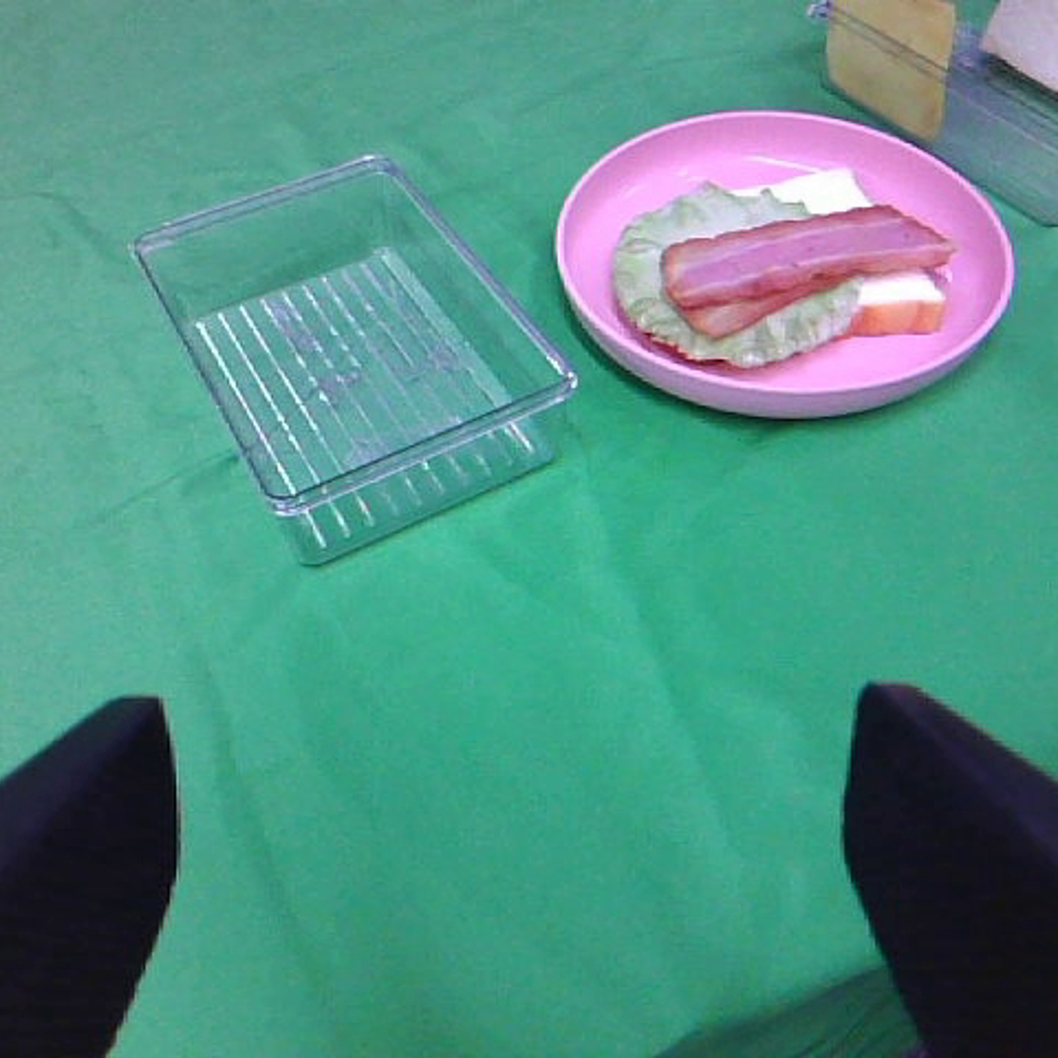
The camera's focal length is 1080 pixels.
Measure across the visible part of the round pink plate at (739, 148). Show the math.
True size ~ 20.6 cm
Opposite edges: (558, 264), (1012, 264)
Size in pixels = 1012 - 558 = 454 px
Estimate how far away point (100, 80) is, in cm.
69.6
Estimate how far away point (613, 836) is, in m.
0.362
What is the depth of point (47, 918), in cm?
9.0
